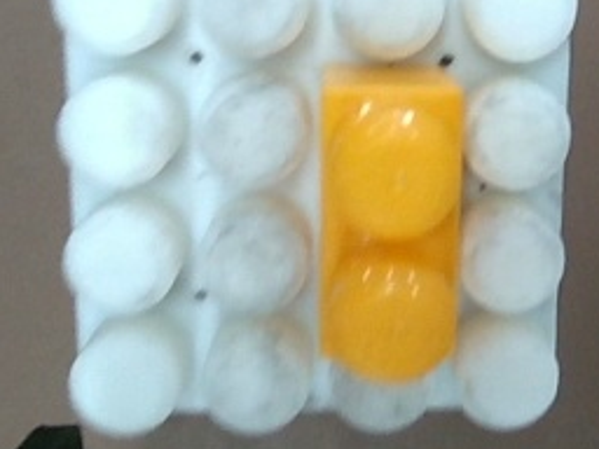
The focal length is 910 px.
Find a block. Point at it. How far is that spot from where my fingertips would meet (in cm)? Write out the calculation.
Where the fingertips would meet: pixel (357, 439), depth ≈ 16.4 cm
Block: pixel (391, 220), depth ≈ 18.3 cm
Ahead = object depth - fingertip depth = 18.3 - 16.4 = 1.9 cm
Right of the fingertips ≈ 0.6 cm
Down from the fingertips ≈ -3.7 cm
Total distance = sqrt(ahead^2 + right^2 + down^2) = sqrt(1.9^2 + 0.6^2 + (-3.7)^2) = 4.2 cm
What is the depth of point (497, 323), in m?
0.235
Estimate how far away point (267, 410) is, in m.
0.231
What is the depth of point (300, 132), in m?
0.220
